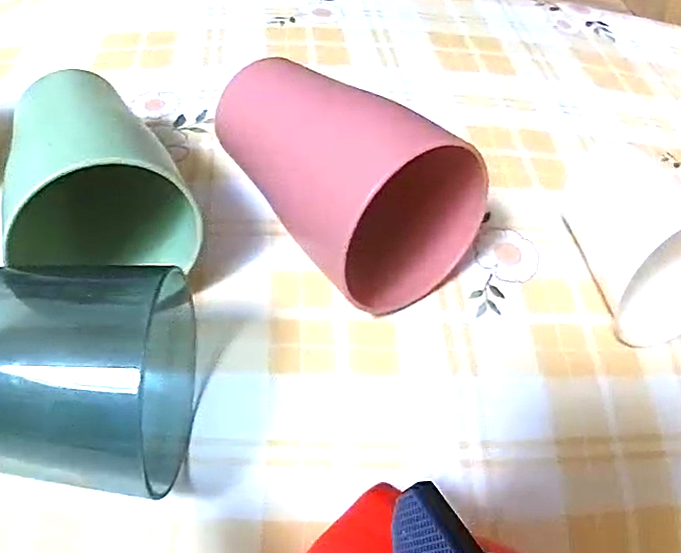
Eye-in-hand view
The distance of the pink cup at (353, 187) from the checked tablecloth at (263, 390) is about 7.7 cm.
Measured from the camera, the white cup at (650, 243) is 22.0 cm away.
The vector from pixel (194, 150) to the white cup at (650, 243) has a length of 21.2 cm.
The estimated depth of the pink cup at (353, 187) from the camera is 20.6 cm.
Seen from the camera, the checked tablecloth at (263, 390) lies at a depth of 22.4 cm.
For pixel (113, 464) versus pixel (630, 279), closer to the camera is pixel (113, 464).
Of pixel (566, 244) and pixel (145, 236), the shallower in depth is pixel (145, 236).
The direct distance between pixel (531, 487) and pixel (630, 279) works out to 8.3 cm.
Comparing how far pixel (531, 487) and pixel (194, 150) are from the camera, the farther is pixel (194, 150).
